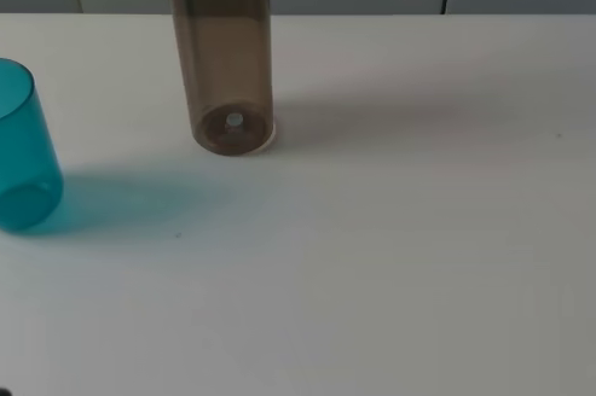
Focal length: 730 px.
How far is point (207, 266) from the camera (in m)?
0.466
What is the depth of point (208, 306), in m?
0.444
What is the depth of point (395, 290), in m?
0.450
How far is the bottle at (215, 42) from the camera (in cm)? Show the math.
True size ≈ 6.1 cm
Edge pixels: (177, 44), (270, 41)
Apparent size = √((270 - 177)² + (44 - 41)²) = 93 px
Depth = focal length × true size / apparent size = 730 × 6.1 / 93 = 47.9 cm
